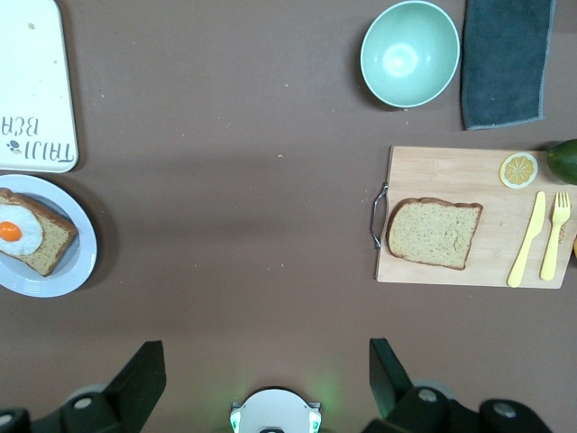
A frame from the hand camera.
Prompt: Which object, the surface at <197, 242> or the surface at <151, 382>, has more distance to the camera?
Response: the surface at <197, 242>

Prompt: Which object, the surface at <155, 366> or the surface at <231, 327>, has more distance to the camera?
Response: the surface at <231, 327>

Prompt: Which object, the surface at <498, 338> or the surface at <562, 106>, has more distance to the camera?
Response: the surface at <498, 338>

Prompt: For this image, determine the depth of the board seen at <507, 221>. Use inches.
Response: 23.0 inches

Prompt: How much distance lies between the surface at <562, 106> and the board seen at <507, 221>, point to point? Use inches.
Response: 7.6 inches

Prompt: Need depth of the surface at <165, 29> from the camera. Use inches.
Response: 20.0 inches

